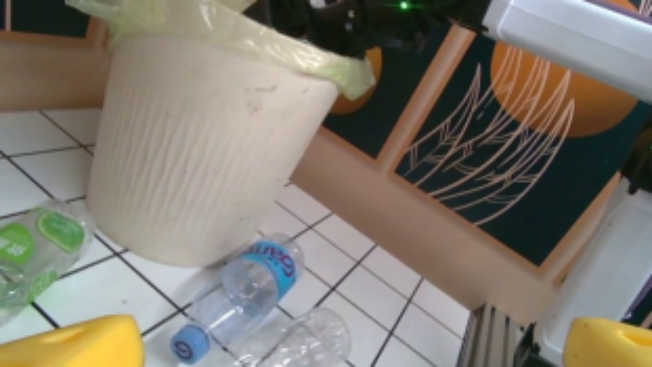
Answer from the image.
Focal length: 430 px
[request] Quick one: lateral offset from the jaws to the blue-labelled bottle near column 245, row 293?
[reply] 10.9 centimetres to the left
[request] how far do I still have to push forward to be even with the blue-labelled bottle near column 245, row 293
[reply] around 28.1 centimetres
